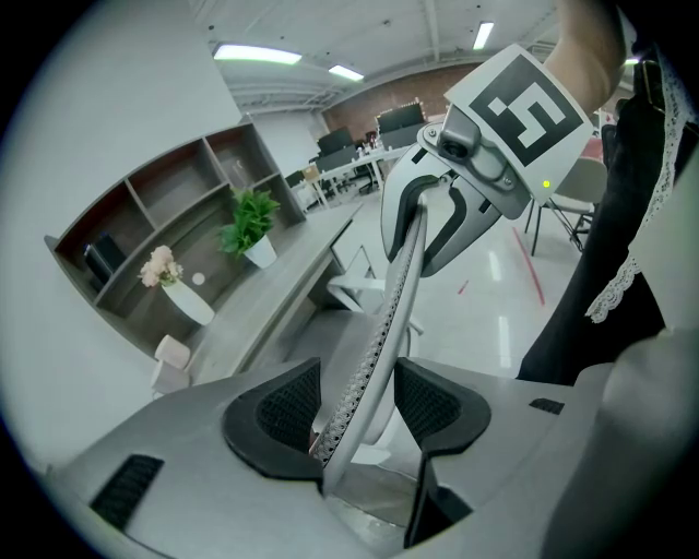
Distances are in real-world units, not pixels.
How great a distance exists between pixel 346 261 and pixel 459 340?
731 mm

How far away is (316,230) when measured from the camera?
25.66 inches

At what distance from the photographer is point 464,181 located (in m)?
0.106

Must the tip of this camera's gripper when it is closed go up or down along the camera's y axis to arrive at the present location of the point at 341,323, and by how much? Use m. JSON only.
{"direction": "down", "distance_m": 0.178}

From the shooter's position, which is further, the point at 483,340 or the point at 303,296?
the point at 483,340

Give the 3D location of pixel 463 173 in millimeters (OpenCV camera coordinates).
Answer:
(88, -83, 102)

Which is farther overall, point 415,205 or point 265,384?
point 415,205

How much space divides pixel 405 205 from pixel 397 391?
6.01 inches

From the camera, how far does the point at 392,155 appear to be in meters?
1.982

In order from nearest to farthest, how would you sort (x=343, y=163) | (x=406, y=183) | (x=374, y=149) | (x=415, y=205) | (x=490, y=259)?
1. (x=406, y=183)
2. (x=415, y=205)
3. (x=490, y=259)
4. (x=374, y=149)
5. (x=343, y=163)

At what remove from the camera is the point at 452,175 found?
11.2cm

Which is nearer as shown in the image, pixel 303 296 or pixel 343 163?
pixel 303 296

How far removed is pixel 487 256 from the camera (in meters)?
1.053

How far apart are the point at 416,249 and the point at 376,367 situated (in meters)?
0.102

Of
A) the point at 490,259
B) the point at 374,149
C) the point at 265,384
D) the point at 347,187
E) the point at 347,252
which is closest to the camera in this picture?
the point at 265,384

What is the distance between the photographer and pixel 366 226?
7.126 ft

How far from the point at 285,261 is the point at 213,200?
1.411ft

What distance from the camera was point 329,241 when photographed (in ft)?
1.761

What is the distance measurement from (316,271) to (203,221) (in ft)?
1.753

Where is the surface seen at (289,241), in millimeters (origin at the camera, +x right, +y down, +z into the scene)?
(-268, -154, 672)

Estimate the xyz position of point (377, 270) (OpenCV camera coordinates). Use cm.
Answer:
(22.5, -6.6, 147.1)

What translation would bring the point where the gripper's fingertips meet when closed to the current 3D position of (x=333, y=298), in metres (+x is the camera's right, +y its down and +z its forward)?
(-0.103, 0.053, 0.708)

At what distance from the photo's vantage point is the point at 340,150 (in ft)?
7.450

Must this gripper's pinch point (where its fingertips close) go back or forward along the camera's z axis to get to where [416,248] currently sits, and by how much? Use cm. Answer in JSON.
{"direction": "forward", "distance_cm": 2.9}

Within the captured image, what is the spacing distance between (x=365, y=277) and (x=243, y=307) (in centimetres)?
56.3

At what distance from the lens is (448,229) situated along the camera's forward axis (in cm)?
13.6

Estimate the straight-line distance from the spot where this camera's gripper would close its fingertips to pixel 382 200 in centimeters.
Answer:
13.3
